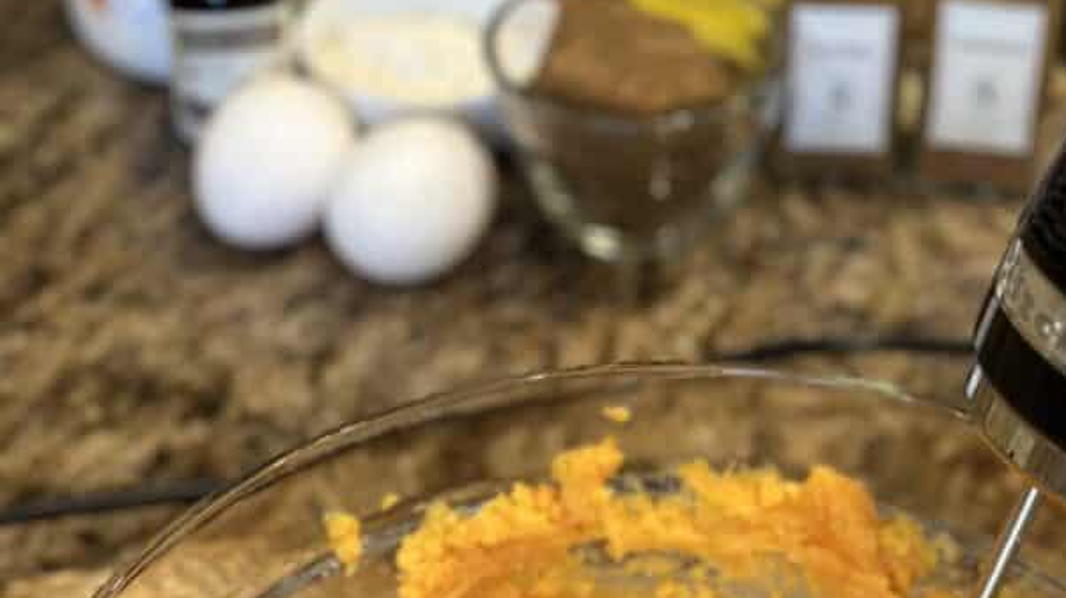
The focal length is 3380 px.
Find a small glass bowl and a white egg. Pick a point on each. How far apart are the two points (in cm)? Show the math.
Small glass bowl: at (638, 151), depth ~ 89.8 cm
White egg: at (409, 202), depth ~ 89.4 cm
Offset in the image plane ~ 6.2 cm
Depth offset = 89.8 - 89.4 = 0.4 cm
Distance = sqrt(offset in the image plane**2 + depth offset**2) = sqrt(6.2**2 + 0.4**2) = 6.2 cm
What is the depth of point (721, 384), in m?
0.765
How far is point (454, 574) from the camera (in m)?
0.749
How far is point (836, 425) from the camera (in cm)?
84.1
